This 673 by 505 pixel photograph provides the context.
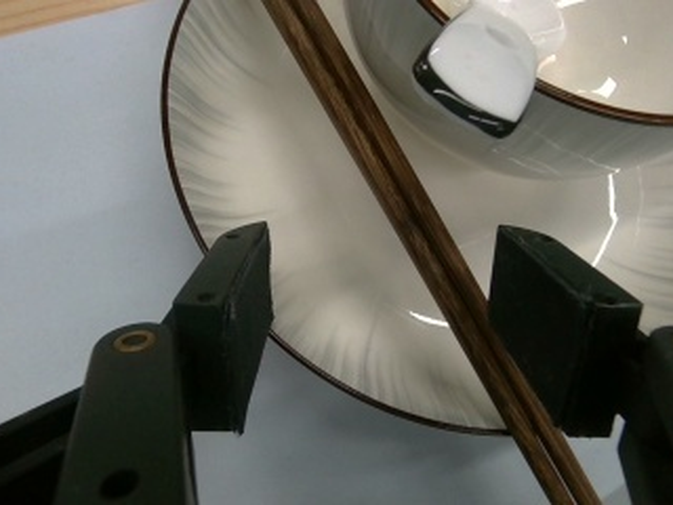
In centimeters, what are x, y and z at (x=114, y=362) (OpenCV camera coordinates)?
(-3.0, 1.5, 6.2)

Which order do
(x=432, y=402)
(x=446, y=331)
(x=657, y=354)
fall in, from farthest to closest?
(x=446, y=331)
(x=432, y=402)
(x=657, y=354)

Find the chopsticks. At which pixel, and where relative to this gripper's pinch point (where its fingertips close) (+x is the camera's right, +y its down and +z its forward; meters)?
[417,234], offset (0.008, -0.012, -0.012)

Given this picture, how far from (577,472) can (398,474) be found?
55mm

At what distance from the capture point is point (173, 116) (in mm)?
119

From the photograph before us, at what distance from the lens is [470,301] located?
0.327ft

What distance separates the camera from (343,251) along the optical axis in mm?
141

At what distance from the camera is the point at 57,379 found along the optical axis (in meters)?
0.127

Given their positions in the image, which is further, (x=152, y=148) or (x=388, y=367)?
(x=152, y=148)

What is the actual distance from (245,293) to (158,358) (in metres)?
0.019

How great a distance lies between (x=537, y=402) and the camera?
0.319 feet

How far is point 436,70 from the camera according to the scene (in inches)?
2.52

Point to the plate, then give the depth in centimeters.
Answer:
[238, 158], 14.0 centimeters

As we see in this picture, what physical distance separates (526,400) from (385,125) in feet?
0.221

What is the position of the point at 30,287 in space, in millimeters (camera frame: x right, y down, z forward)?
(-89, 10, 132)

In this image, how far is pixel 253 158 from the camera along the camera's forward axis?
0.142 m

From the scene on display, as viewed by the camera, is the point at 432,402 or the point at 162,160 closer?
the point at 432,402

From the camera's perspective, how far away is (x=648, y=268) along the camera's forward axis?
0.150 m
